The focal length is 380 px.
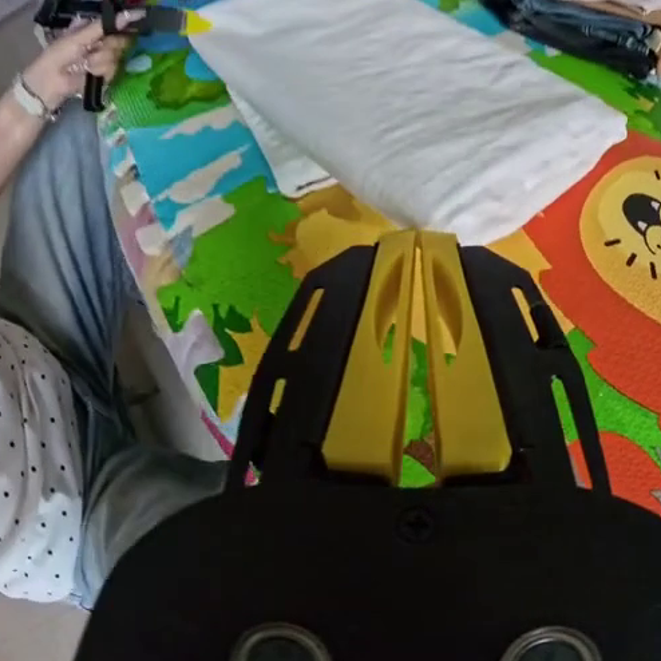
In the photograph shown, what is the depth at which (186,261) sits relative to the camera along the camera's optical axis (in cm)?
40.1

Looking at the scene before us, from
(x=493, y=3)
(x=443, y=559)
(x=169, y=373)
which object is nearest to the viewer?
(x=443, y=559)

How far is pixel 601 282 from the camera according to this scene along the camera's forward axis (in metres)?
0.326

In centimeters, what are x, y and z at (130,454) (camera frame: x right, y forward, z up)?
(-35.1, 62.2, -22.5)

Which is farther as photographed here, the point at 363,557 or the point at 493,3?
the point at 493,3

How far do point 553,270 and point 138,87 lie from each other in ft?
2.393

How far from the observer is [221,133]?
0.479 m

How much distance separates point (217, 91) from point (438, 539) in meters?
0.654

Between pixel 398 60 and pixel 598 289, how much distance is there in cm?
37.6

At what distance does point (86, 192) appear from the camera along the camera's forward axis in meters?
0.654

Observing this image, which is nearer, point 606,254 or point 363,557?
point 363,557

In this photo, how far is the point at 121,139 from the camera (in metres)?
0.511

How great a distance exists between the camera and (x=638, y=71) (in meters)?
0.441

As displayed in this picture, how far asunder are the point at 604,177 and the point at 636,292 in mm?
182

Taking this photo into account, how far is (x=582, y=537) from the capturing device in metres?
0.045

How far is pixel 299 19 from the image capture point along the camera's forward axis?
0.467 meters

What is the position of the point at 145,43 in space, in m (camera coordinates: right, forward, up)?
(-0.444, 0.626, 0.574)

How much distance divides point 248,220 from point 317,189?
0.087 meters

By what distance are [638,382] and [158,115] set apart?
73.0 centimetres

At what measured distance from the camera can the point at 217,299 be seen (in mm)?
377

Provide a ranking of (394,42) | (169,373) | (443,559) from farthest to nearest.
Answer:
(169,373) → (394,42) → (443,559)

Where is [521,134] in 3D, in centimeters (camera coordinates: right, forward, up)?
(19.7, 32.3, 20.2)
